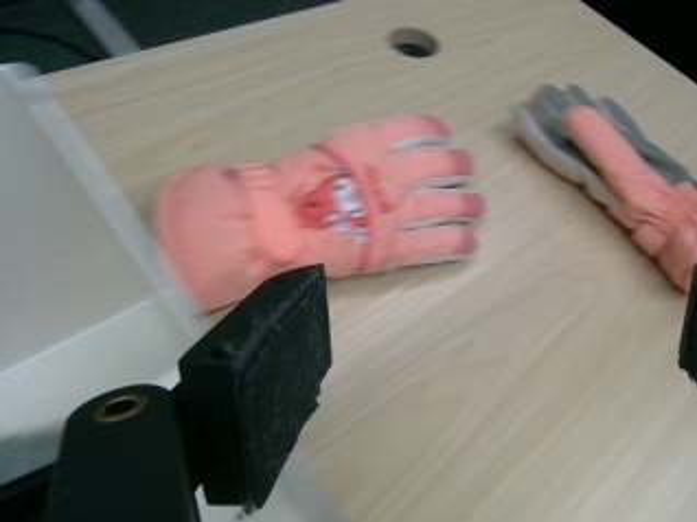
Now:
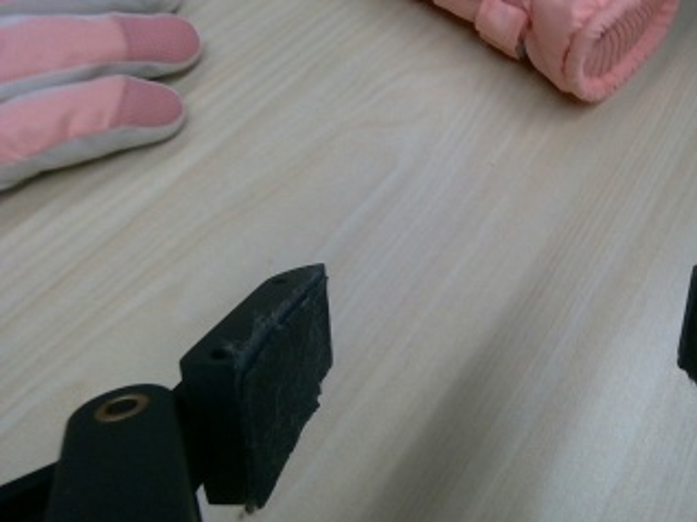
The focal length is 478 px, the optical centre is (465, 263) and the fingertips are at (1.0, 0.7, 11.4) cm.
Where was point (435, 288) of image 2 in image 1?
[594, 381]
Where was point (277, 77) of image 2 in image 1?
[518, 235]
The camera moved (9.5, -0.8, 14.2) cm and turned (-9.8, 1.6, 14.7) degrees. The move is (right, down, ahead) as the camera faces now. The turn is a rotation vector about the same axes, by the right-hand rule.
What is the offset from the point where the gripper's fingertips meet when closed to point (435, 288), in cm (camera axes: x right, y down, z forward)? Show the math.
Match in image 1: (594, 381)
Lens distortion: small
Corrected for the turn = (594, 381) rotated by (9.8, -1.6, -14.7) degrees = (592, 264)
Parallax in x = 592 − 435 = 157 px
Pixels from centre = 592 − 465 = 127 px
Depth = (focal length × move right − pixels from centre × move ahead) ÷ parallax = (478 × 9.5 − 127 × 14.2) ÷ 157 = (4541 − 1803.4) ÷ 157 = 2737.6 ÷ 157 = 17.4 cm
Right of the camera = (x − centre x) × depth ÷ focal length = (435 − 465) × 17.4 ÷ 478 = -1.1 cm
Down from the camera = (y − centre y) × depth ÷ focal length = (288 − 263) × 17.4 ÷ 478 = 0.9 cm
Offset = (right, down, depth) − fingertips = (-1.1, 0.9, 17.4) − (1.0, 0.7, 11.4) = (-2.1, 0.2, 6.0) cm
Between the fingers? no
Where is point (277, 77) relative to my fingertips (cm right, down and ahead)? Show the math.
Match in image 1: (518, 235)
Lens distortion: small
Corrected for the turn = (518, 235) rotated by (9.8, -1.6, -14.7) degrees = (486, 141)
Parallax in x = 486 − 277 = 209 px
Pixels from centre = 486 − 465 = 21 px
Depth = (focal length × move right − pixels from centre × move ahead) ÷ parallax = (478 × 9.5 − 21 × 14.2) ÷ 209 = (4541 − 298.2) ÷ 209 = 4242.8 ÷ 209 = 20.3 cm
Right of the camera = (x − centre x) × depth ÷ focal length = (277 − 465) × 20.3 ÷ 478 = -8.0 cm
Down from the camera = (y − centre y) × depth ÷ focal length = (77 − 263) × 20.3 ÷ 478 = -7.9 cm
Offset = (right, down, depth) − fingertips = (-8.0, -7.9, 20.3) − (1.0, 0.7, 11.4) = (-9.0, -8.6, 8.9) cm
Between the fingers? no
